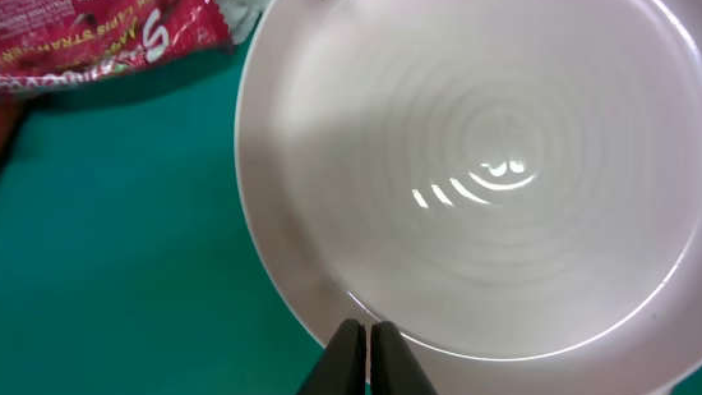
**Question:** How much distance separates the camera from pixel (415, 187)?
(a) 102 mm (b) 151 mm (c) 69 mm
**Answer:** b

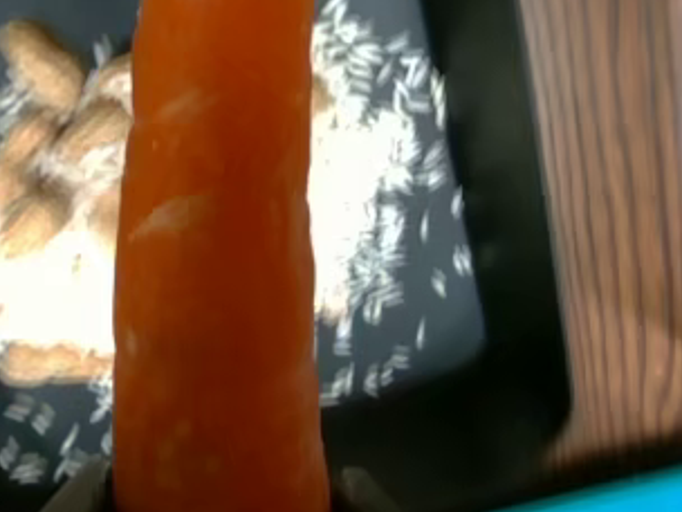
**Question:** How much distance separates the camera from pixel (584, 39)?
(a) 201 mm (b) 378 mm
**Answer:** a

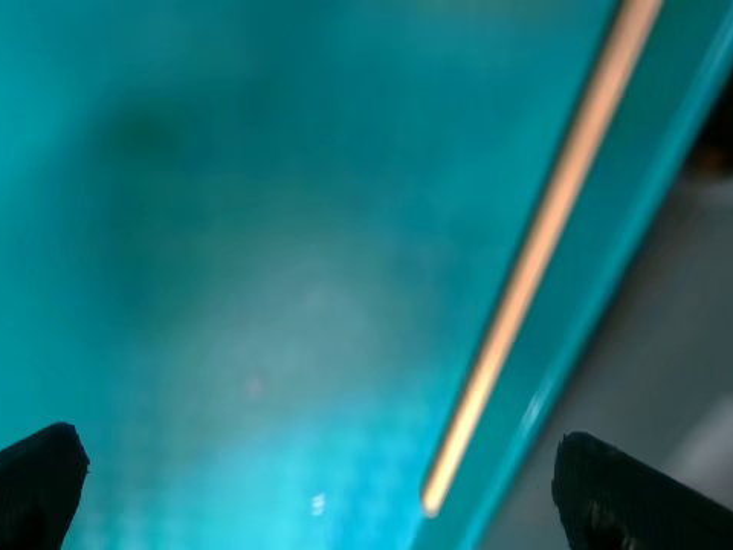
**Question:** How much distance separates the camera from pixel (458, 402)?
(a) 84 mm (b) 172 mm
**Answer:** b

